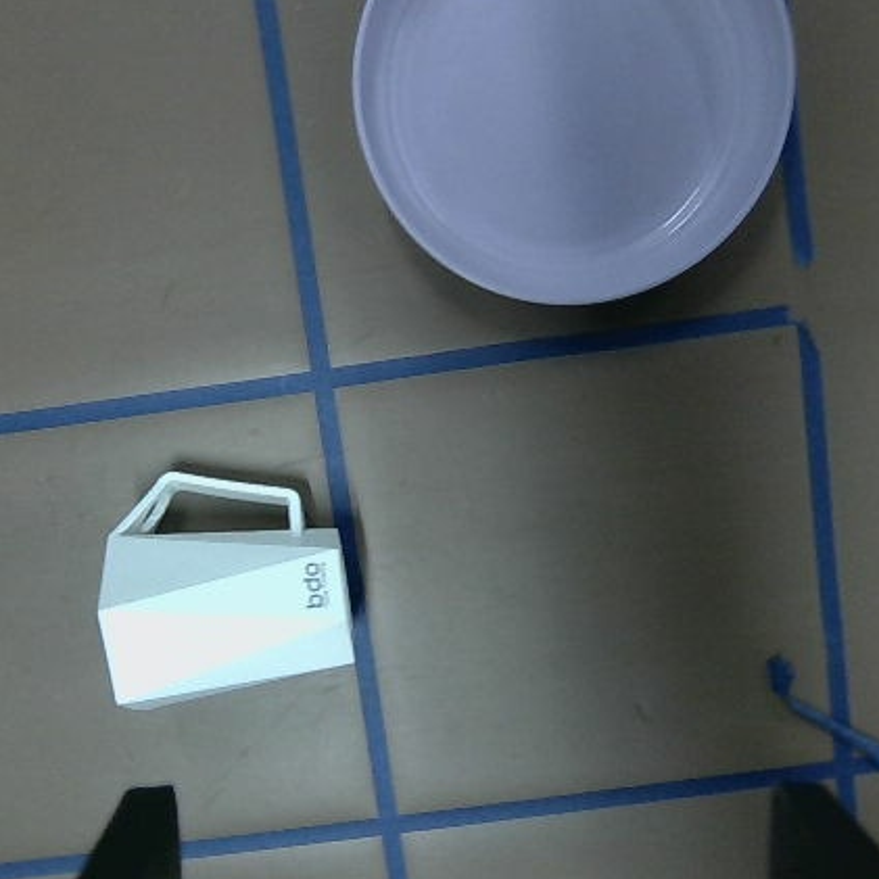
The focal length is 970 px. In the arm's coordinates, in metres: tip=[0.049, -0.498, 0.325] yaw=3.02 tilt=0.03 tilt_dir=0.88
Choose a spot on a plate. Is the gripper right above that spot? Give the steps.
Plate: pixel (573, 109)
Where the gripper would land: (439, 479)
Offset right in the image: about 0.064 m
Offset up in the image: about 0.177 m
Image right, in the arm's axes = (cos(yaw), sin(yaw)) = (cos(3.02), sin(3.02)) = (-0.993, 0.121)
Image up, in the arm's axes = (-sin(yaw), cos(yaw)) = (-0.121, -0.993)
Move = offset right * image right + offset up * image up = 0.064 * (-0.993, 0.121) + 0.177 * (-0.121, -0.993) = (-0.085, -0.168) m
New position = tip + move = (0.049, -0.498) + (-0.085, -0.168) = (-0.036, -0.666) m
Distance to move = sqrt((-0.085)^2 + (-0.168)^2) = 0.188 m
Lined up (within 0.02 m)? 0.188 >= 0.02, so no
